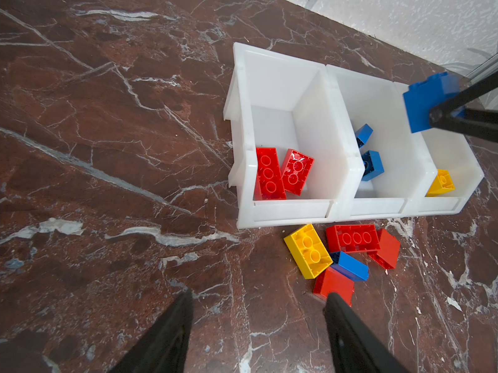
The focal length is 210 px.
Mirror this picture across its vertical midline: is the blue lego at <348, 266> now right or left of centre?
Left.

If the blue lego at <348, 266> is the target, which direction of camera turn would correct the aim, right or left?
Right.

